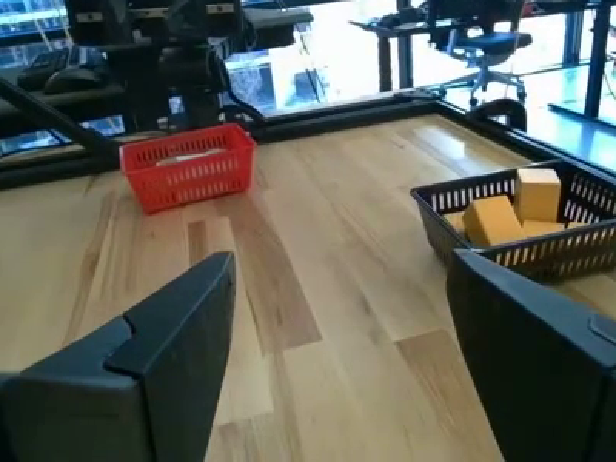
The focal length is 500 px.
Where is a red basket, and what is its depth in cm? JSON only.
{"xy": [210, 176], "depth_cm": 58.5}
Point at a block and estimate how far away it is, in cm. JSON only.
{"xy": [495, 230], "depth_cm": 37.7}
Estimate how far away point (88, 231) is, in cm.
54.8
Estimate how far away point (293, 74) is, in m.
3.277
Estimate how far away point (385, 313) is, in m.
0.374
